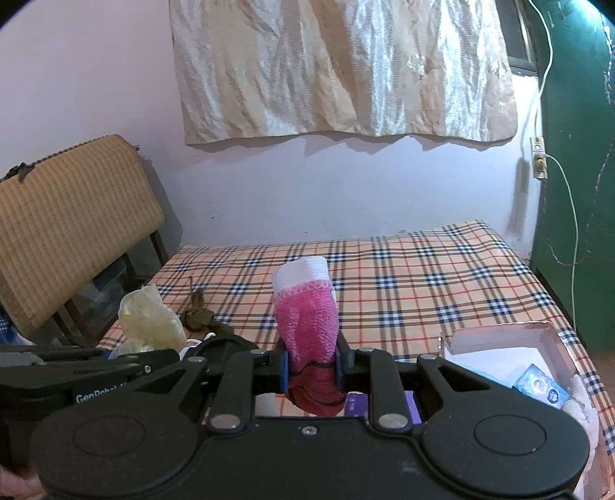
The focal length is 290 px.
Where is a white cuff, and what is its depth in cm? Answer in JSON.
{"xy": [300, 272], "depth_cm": 12.5}
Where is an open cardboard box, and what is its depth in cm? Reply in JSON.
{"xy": [500, 342], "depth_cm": 34.0}
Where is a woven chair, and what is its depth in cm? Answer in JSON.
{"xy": [73, 231], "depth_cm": 68.6}
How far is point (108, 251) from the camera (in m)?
0.813
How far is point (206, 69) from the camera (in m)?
0.801
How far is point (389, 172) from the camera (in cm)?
99.4
